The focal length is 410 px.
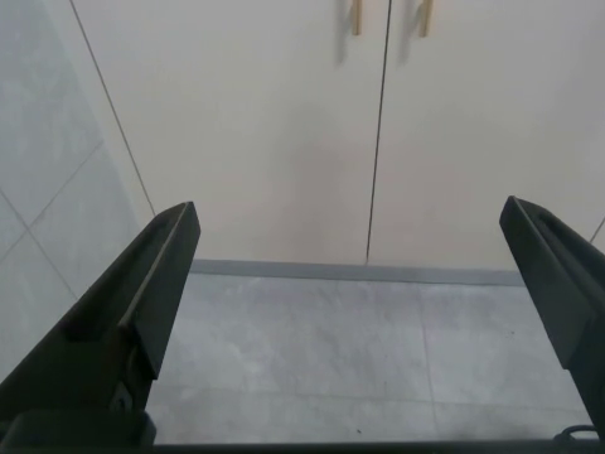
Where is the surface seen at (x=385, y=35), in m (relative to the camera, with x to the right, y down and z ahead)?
(0.109, -0.252, 0.540)

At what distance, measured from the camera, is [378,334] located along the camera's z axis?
88.0 cm

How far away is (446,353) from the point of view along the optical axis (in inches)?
33.02

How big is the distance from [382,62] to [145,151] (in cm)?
41.2

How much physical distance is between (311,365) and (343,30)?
0.62 metres

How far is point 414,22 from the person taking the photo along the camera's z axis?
20.65 inches

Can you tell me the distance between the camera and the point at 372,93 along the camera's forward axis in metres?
0.60

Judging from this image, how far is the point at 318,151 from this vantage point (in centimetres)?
68.2

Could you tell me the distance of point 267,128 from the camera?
658mm

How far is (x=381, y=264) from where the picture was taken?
2.872 feet

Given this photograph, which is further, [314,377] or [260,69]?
[314,377]

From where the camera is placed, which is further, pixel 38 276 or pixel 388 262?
pixel 388 262

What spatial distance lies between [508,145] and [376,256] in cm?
33.7

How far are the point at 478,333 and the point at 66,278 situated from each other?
0.78 metres

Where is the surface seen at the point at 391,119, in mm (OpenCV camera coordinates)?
(137, -166, 628)

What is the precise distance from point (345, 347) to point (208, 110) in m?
0.54

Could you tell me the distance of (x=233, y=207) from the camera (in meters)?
0.78

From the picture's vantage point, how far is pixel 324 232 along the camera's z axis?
32.17 inches

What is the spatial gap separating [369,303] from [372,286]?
45 millimetres

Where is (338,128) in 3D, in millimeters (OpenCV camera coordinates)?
(57, -156, 647)

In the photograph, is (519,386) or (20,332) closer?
(20,332)
